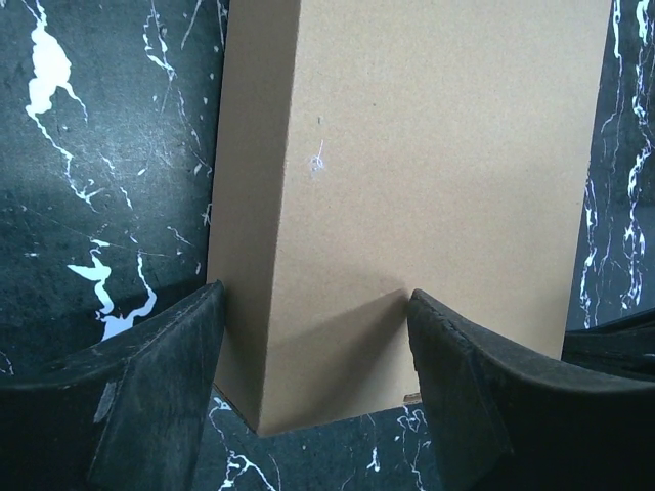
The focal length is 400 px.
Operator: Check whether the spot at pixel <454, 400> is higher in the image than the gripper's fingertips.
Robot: No
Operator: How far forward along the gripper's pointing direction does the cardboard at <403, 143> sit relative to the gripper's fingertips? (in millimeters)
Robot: Approximately 38 mm
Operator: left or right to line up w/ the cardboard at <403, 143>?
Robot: Right
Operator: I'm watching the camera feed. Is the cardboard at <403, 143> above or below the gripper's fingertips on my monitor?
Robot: Above
